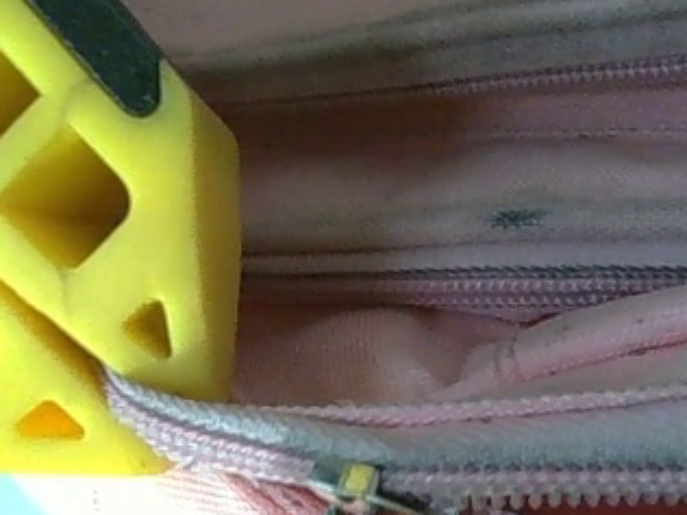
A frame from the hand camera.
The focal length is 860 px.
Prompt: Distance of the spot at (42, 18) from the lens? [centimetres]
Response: 7.8

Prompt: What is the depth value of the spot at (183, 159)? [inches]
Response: 3.3

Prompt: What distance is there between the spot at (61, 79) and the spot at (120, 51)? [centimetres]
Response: 0.6

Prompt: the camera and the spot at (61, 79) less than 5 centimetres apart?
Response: no

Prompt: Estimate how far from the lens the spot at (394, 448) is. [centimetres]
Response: 7.9

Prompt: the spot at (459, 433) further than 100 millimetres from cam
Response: no

